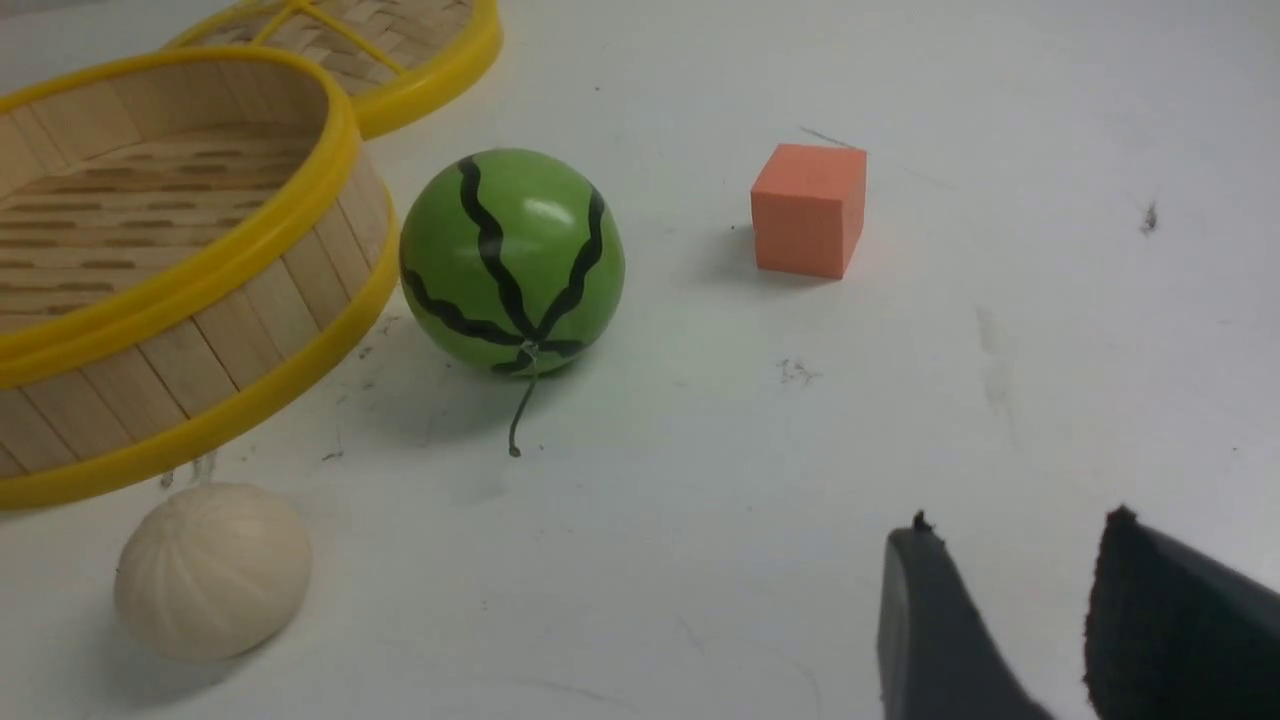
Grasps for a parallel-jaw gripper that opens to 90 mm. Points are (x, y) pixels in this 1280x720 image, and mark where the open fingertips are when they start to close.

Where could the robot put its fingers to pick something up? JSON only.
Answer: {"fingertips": [[383, 302], [630, 206]]}

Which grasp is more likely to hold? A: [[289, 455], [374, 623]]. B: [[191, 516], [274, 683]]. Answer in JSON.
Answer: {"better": "B", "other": "slips"}

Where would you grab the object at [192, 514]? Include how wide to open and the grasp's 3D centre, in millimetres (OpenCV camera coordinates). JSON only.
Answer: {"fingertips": [[117, 684], [337, 506]], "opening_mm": 74, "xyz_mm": [-125, 63, 268]}

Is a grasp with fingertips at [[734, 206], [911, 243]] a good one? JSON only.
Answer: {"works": true}

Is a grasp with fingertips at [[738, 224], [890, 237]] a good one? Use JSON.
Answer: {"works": true}

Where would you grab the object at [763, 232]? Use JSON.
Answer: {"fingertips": [[742, 222], [887, 238]]}

